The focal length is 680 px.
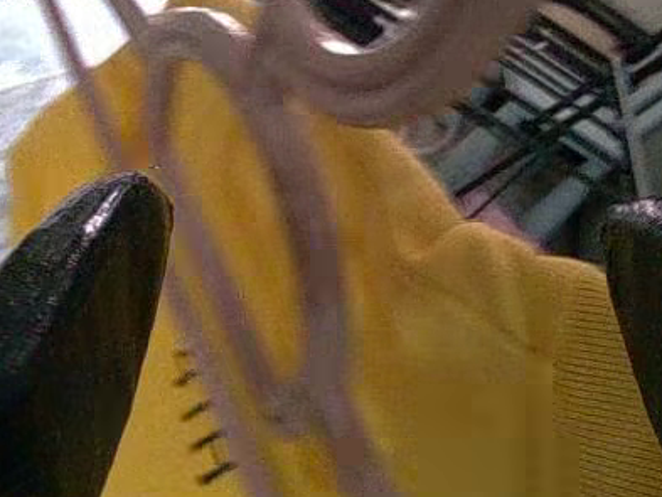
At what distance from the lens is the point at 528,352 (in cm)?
12.2

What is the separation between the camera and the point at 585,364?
0.375ft

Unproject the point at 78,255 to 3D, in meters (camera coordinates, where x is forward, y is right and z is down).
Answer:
(0.073, -0.027, 0.001)

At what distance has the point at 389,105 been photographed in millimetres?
87

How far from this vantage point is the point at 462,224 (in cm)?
13.5

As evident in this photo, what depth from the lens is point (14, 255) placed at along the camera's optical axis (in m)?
0.07

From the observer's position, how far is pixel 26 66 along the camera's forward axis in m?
1.12

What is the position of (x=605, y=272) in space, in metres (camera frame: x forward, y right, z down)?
(0.109, 0.043, 0.003)

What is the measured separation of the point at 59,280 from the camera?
0.07m

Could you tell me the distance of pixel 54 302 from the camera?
0.216ft

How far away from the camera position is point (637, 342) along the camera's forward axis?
97mm
